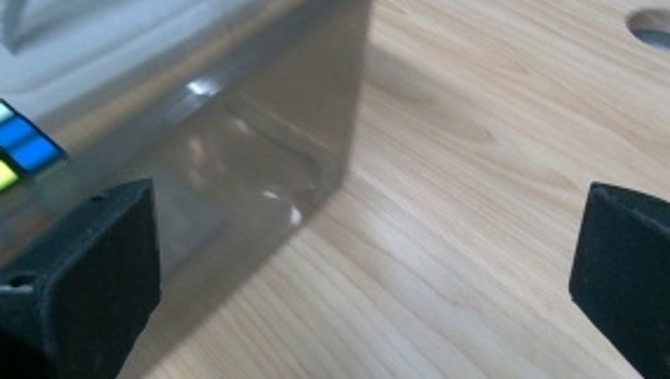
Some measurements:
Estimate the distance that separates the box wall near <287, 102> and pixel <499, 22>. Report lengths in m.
0.223 meters.
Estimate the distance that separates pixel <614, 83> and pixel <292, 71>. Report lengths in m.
0.225 meters.
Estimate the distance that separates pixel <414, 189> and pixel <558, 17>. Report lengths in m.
0.188 meters.
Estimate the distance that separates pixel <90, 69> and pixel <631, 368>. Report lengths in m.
0.343 meters.
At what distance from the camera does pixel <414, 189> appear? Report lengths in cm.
26.7 centimeters.
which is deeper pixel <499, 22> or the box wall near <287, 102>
Pixel <499, 22>.
